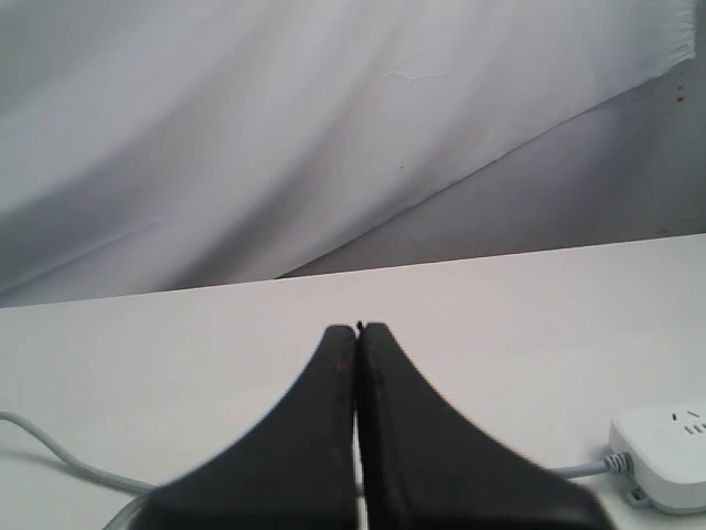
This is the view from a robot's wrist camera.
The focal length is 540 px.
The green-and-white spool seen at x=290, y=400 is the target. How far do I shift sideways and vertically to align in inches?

no green-and-white spool in view

